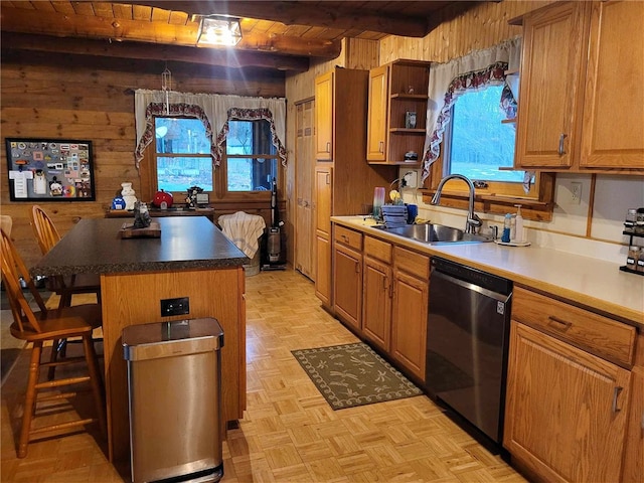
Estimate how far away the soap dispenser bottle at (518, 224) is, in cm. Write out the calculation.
Endpoints: (517, 204), (517, 245)
Actual size: about 22.9 cm
Size in pixels = 245 - 204 = 41 px
Focal length: about 500 px
Depth = focal length * actual size / size in pixels = 500 * 22.9 / 41 = 279.3 cm
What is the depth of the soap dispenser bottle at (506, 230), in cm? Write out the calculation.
Endpoints: (507, 213), (505, 242)
Actual size: about 16.5 cm
Size in pixels = sqrt((507 - 505)^2 + (242 - 213)^2) = 29 px
Depth = focal length * actual size / size in pixels = 500 * 16.5 / 29 = 284.5 cm
